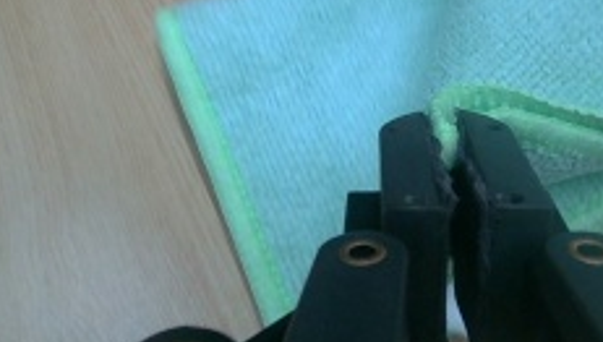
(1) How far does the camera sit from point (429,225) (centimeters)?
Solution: 7.4 cm
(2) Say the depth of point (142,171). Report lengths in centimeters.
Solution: 16.9 cm
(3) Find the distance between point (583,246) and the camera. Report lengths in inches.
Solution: 2.6 in
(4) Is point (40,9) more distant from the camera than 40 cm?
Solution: No
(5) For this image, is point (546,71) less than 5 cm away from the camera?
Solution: No
